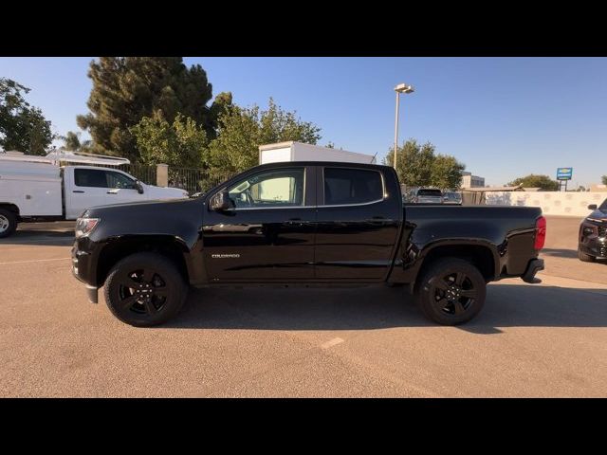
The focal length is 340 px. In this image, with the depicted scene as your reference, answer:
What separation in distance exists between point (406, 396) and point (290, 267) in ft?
5.94

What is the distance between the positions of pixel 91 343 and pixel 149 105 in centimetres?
2569

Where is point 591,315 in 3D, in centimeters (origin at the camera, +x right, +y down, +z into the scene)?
(385, 117, 457)

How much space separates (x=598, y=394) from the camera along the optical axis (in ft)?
8.87

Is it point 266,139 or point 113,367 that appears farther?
point 266,139

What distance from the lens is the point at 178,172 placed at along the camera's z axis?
17.5 m

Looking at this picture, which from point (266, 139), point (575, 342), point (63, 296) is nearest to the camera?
point (575, 342)

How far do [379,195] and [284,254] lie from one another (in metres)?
1.33

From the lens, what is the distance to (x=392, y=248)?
399 centimetres

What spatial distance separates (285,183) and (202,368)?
220 cm

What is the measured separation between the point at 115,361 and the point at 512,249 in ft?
14.4

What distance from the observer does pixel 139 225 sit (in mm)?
3750

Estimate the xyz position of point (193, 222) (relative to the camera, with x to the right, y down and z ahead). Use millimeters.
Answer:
(-1219, -58, 3805)

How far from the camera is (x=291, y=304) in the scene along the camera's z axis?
15.3ft

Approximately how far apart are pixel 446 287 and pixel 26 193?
11.5 metres

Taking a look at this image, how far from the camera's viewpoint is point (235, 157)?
18922 millimetres

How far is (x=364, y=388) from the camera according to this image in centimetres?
272

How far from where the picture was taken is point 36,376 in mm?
2754

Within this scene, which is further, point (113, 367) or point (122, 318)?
point (122, 318)

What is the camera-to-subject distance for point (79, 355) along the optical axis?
311 cm

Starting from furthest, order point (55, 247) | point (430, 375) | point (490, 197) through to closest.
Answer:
point (490, 197) > point (55, 247) > point (430, 375)

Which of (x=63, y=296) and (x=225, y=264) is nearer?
(x=225, y=264)

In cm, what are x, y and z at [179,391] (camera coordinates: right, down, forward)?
(-94, 126, 261)
